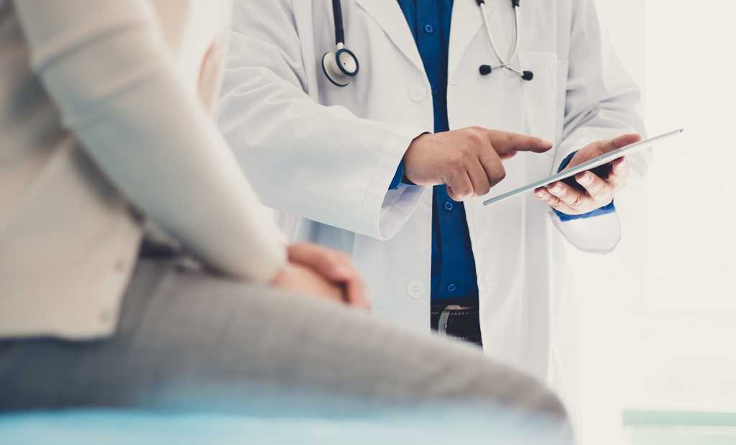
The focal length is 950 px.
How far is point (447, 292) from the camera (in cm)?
132.8
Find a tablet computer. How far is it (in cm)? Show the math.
Location: (587, 165)
Endpoints: (483, 203), (681, 129)
Size in pixels = √((681 - 483)² + (203 - 129)²) = 211 px
Physical size ≈ 23.5 cm
Depth = focal length × physical size / size in pixels = 950 × 23.5 / 211 = 105.8 cm
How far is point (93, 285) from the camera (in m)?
0.666
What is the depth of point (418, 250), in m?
1.302
